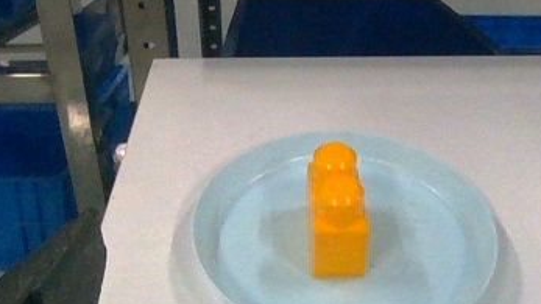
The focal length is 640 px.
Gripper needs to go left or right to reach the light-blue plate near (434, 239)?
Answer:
right
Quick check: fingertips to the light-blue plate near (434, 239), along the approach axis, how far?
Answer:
21.6 centimeters
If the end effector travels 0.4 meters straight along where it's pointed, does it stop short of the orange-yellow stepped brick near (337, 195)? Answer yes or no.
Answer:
no
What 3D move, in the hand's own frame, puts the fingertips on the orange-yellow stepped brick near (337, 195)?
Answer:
right: 1.0 centimeters / down: 14.3 centimeters / forward: 19.1 centimeters
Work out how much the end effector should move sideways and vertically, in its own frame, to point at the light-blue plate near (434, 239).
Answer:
right: 7.2 centimeters / down: 19.8 centimeters
